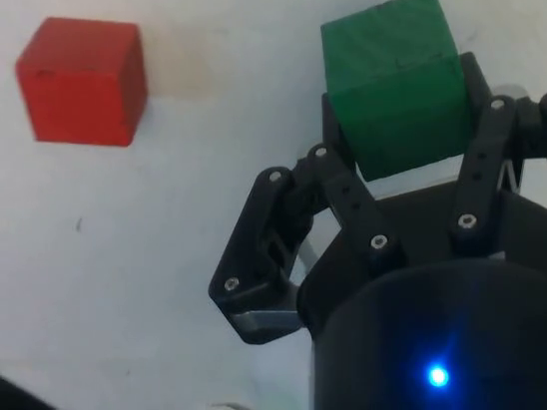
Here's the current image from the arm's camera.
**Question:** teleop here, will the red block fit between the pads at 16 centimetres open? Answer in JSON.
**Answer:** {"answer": true}

